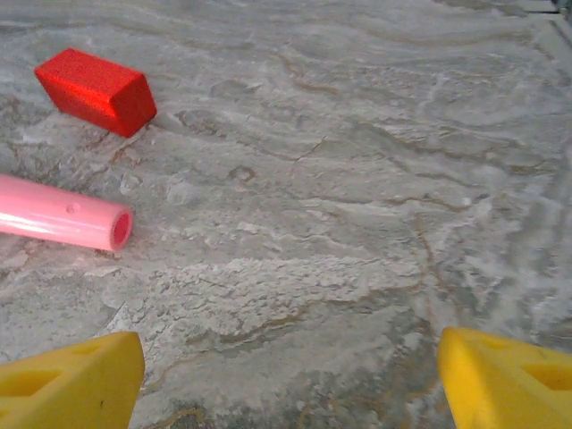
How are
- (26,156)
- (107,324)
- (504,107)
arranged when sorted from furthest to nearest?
1. (504,107)
2. (26,156)
3. (107,324)

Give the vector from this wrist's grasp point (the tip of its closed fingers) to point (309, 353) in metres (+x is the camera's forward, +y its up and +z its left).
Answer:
(0.050, -0.022, -0.008)

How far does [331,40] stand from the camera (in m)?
0.280

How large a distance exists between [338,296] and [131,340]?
0.094 m

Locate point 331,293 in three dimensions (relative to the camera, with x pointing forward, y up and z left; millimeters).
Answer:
(158, -36, -20)

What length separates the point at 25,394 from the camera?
0.072 m

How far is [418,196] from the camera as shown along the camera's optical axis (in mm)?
191

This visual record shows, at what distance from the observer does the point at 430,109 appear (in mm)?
234

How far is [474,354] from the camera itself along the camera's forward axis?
0.077m

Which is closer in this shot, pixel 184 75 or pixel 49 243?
pixel 49 243

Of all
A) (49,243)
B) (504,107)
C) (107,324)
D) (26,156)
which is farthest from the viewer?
(504,107)

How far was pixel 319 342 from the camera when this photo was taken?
14.6 centimetres

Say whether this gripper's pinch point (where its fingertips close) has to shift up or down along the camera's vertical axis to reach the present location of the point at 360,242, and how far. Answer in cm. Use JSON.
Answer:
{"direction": "up", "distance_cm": 2.2}

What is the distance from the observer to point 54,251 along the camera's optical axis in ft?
0.553

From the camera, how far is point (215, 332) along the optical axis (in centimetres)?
14.8

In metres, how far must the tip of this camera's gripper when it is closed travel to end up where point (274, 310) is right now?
0.061

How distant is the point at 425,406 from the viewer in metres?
0.133

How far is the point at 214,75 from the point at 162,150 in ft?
0.259

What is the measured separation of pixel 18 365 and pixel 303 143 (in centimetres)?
17.2

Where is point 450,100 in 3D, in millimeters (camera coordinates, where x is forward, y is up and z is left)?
(240, 79, -113)

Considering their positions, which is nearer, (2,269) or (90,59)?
(2,269)

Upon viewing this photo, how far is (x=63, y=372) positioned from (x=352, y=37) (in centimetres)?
29.4

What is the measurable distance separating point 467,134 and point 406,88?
0.056 m

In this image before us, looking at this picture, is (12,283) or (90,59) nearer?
(12,283)

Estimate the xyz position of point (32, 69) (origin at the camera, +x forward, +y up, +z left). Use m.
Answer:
(0.252, 0.106, 0.186)

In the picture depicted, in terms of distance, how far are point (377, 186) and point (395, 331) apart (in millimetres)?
80

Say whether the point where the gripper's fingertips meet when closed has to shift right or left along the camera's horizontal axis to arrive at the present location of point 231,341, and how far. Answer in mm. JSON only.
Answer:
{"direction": "left", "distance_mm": 24}
